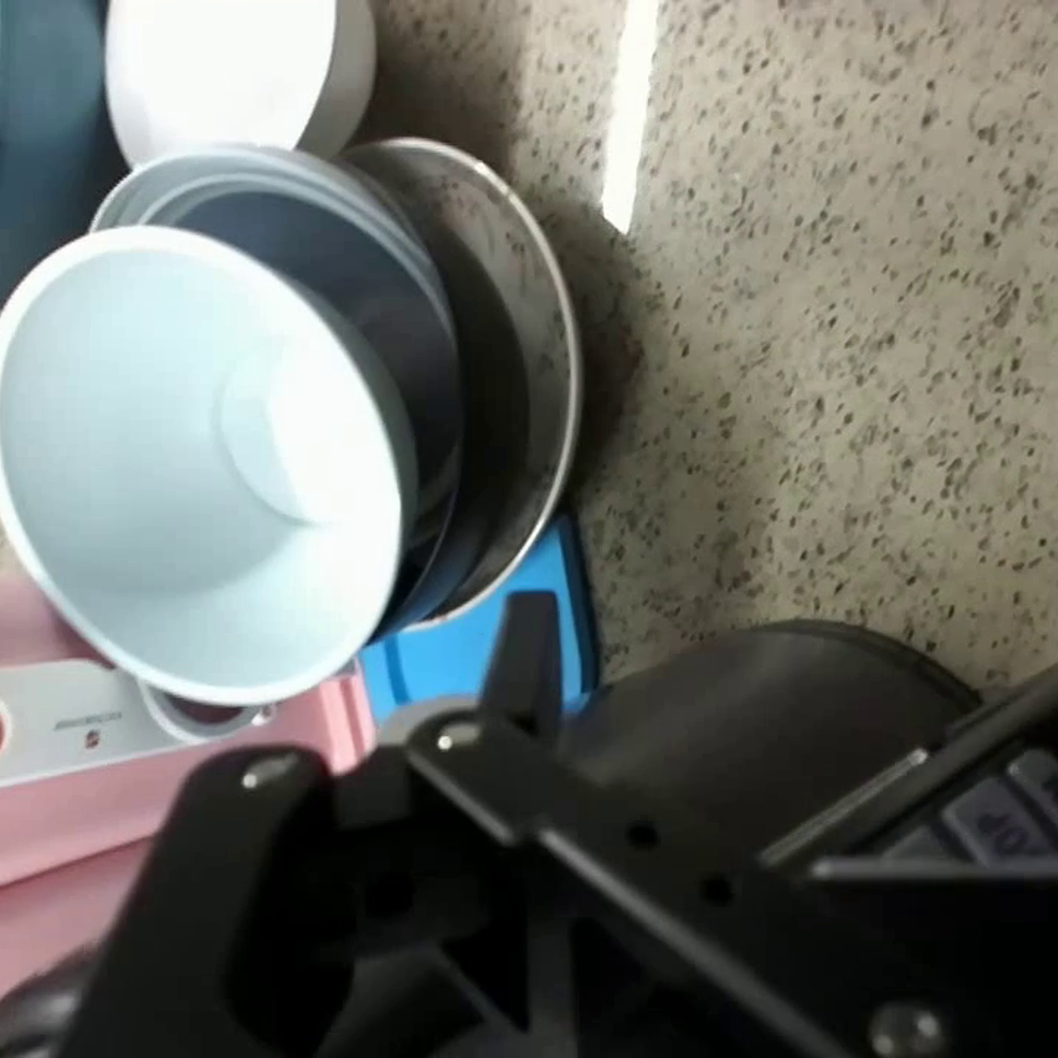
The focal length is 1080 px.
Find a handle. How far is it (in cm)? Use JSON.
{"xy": [83, 717], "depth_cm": 34.4}
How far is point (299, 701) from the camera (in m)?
0.428
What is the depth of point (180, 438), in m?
0.382
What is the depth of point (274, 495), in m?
0.396
